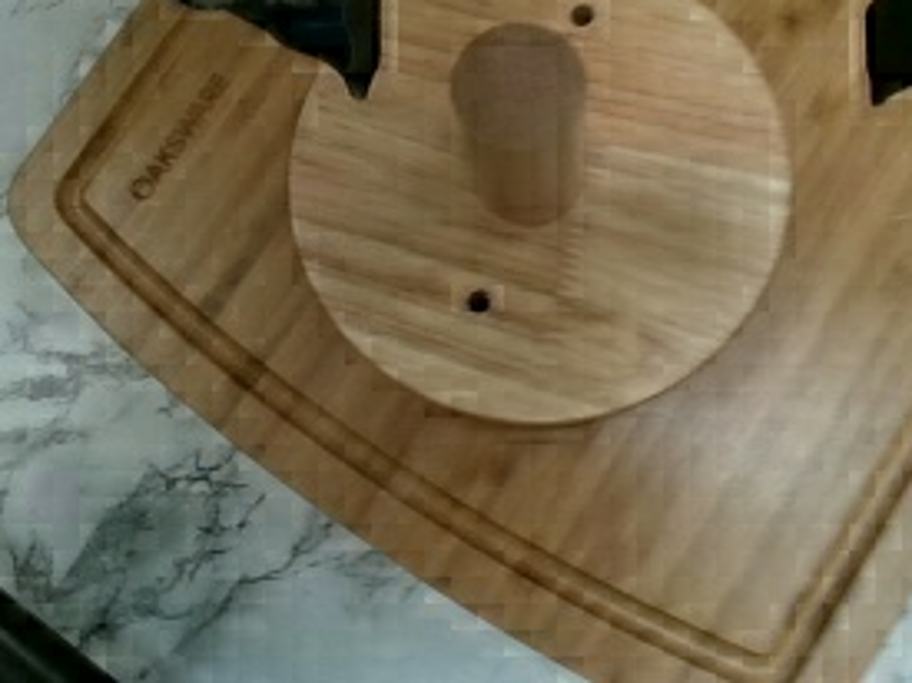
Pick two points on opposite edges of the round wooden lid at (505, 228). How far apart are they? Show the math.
Actual size ≈ 13.9 cm
Edge pixels: (384, 367), (701, 5)
Size in pixels = √((701 − 384)² + (367 − 5)²) = 481 px
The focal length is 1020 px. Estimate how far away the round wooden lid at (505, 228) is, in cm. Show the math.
Depth = focal length × actual size ÷ size in pixels = 1020 × 13.9 ÷ 481 = 29.5 cm
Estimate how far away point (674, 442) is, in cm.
29.5
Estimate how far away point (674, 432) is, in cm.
29.6
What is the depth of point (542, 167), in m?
0.24
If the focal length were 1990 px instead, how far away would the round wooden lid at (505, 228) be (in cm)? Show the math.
Depth = focal length × actual size ÷ size in pixels = 1990 × 13.9 ÷ 481 = 57.5 cm
